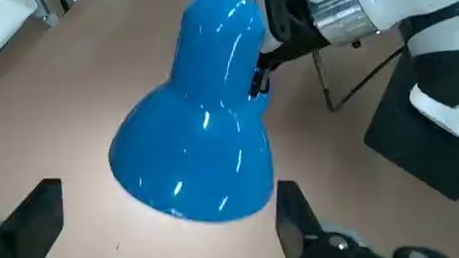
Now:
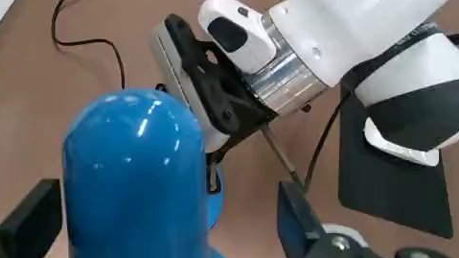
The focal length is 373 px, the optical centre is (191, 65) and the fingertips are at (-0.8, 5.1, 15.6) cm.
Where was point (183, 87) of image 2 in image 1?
out of view
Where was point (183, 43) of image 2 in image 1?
out of view
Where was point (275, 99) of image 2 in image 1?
[329, 29]
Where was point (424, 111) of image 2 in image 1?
out of view
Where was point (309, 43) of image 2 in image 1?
out of view
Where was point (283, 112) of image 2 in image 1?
[334, 43]
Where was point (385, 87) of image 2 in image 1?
[437, 42]
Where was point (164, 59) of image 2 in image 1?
out of view
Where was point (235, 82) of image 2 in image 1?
[300, 7]
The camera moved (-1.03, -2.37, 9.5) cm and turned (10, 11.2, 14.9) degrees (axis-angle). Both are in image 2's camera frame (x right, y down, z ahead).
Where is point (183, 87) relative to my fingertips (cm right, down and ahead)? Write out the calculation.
Match in image 1: out of view, so can't triangulate
Depth ≈ 27.8 cm
Right of the camera = (x - centre x) · depth / focal length = (183 - 191) · 27.8 / 373 = -0.6 cm
Down from the camera = (y - centre y) · depth / focal length = (87 - 65) · 27.8 / 373 = 1.6 cm
Offset = (right, down, depth) - fingertips = (-0.6, 1.6, 27.8) - (-0.8, 5.1, 15.6) = (0.2, -3.5, 12.2) cm
If I closed now, would that point be between the fingertips? no
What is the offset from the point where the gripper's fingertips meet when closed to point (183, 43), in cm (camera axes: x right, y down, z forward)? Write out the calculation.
Match in image 1: out of view, so can't triangulate
Depth ≈ 29.1 cm
Right of the camera = (x - centre x) · depth / focal length = (183 - 191) · 29.1 / 373 = -0.6 cm
Down from the camera = (y - centre y) · depth / focal length = (43 - 65) · 29.1 / 373 = -1.7 cm
Offset = (right, down, depth) - fingertips = (-0.6, -1.7, 29.1) - (-0.8, 5.1, 15.6) = (0.2, -6.8, 13.5) cm
If I closed now, would that point be between the fingertips? no
